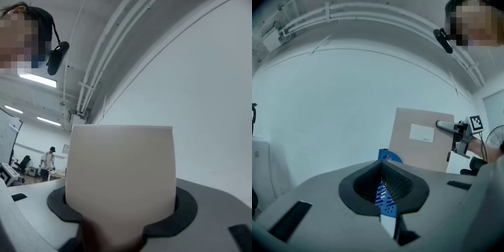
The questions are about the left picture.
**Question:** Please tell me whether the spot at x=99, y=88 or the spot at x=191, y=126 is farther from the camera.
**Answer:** the spot at x=99, y=88

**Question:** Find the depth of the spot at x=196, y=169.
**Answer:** 26 cm

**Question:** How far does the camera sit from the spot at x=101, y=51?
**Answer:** 142 cm

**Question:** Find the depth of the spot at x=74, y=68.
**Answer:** 190 cm

